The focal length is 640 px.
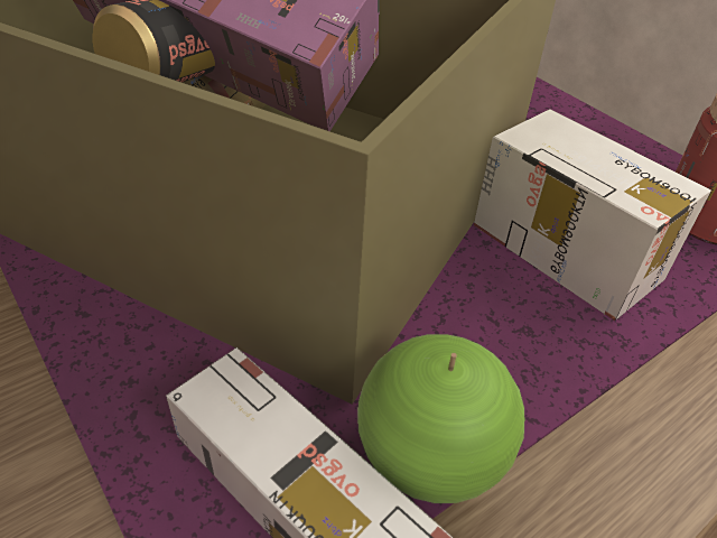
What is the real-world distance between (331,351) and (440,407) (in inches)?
3.30

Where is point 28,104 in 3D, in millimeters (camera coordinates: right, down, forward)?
(-180, -89, 347)

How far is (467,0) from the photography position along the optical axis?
0.49 m

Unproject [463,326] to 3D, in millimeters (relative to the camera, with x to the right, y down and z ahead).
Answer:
(69, 38, 416)

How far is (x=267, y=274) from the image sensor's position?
0.33 m

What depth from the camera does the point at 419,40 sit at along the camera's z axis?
535 millimetres

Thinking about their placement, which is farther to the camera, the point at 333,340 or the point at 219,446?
the point at 333,340

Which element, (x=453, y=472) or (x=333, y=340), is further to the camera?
(x=333, y=340)

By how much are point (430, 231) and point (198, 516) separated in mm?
203

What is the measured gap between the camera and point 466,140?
0.38 metres

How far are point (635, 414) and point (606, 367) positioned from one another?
3.4 cm

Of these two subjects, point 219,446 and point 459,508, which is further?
point 459,508

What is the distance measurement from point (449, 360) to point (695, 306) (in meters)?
0.24

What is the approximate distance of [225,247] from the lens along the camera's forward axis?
0.34 metres

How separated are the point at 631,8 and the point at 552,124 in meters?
0.50

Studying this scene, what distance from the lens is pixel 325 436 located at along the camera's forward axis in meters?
0.31

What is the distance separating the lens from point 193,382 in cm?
32.7

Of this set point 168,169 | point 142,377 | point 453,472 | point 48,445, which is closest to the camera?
point 453,472

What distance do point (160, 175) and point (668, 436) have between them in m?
0.32

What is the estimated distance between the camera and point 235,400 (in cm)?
32.0

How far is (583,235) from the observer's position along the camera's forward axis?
415 mm

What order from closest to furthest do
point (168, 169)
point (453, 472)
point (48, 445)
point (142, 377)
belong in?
point (453, 472)
point (168, 169)
point (48, 445)
point (142, 377)

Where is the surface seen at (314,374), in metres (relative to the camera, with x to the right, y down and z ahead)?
(-0.026, 0.062, 0.369)
